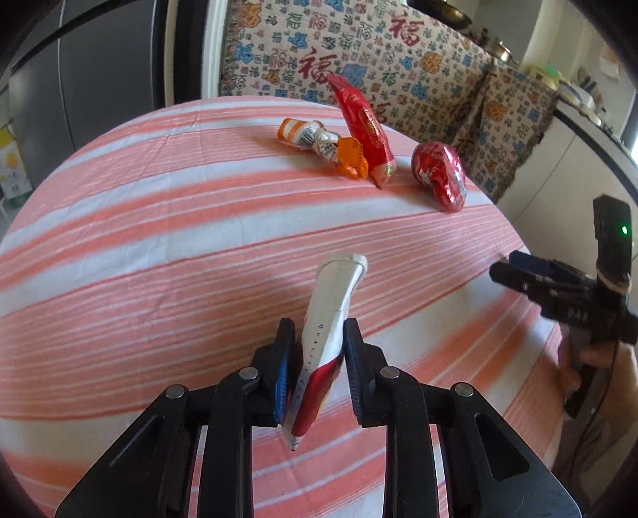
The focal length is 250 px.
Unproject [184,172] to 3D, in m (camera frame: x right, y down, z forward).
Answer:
(-0.133, -0.099, 0.213)

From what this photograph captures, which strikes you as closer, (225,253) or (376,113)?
(225,253)

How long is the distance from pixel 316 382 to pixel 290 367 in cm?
1.2

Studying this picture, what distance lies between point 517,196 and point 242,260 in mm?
1012

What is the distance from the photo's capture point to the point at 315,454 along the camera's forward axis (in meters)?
0.105

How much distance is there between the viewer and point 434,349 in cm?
15.7

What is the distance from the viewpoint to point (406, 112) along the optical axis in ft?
2.571

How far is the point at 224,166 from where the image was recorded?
0.229 meters

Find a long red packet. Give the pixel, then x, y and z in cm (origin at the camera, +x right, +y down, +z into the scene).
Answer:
(365, 128), at (4.8, -14.0, 21.4)

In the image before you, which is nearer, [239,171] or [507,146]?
[239,171]

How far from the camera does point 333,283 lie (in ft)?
0.362

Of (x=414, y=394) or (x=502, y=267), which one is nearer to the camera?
(x=414, y=394)

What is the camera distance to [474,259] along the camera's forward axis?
8.87 inches

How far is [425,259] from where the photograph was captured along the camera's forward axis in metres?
0.207

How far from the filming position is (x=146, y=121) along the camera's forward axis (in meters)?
0.269

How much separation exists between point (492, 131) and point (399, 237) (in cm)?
92.3

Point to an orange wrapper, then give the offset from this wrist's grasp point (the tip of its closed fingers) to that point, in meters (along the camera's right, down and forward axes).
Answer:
(319, 146), offset (0.003, -0.161, 0.101)

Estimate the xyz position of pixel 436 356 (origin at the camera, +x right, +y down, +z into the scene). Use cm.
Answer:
(8.5, 6.1, 15.4)

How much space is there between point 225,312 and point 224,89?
2.739 feet

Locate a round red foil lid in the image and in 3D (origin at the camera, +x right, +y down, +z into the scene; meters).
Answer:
(441, 175), at (0.135, -0.101, 0.231)

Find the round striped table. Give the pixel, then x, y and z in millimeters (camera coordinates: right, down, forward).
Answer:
(160, 247), at (-117, -17, 159)
